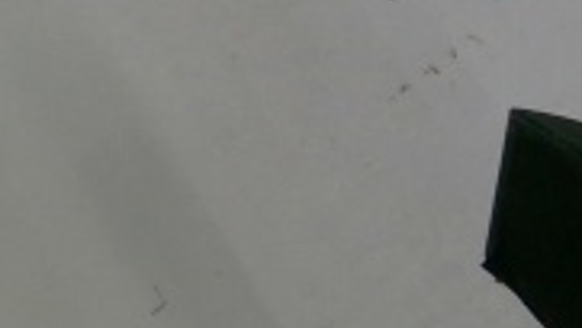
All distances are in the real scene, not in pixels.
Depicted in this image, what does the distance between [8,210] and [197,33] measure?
0.278 feet

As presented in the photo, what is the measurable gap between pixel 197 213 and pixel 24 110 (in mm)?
65

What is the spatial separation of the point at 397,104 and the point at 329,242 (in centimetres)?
5.1

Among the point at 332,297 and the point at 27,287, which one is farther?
the point at 332,297

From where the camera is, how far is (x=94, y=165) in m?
0.219

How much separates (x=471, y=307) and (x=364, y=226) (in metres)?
0.042

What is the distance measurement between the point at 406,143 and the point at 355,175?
0.020m

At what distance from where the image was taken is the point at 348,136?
9.34 inches

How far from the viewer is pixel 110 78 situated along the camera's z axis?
0.727ft

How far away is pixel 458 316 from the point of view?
24.2cm

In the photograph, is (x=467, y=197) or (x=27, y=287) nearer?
(x=27, y=287)

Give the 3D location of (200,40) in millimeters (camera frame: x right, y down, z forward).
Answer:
(-30, -41, 228)

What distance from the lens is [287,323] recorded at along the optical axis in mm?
230

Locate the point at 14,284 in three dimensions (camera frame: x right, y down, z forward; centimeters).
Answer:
(-8.7, 3.9, 21.2)

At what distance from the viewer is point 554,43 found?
0.253m

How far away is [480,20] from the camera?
0.816 feet

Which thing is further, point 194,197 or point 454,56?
point 454,56

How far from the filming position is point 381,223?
0.238m

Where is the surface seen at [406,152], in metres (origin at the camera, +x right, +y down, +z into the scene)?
(0.036, -0.004, 0.241)

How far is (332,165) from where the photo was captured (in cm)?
23.6

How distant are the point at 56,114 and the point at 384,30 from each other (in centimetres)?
11.2
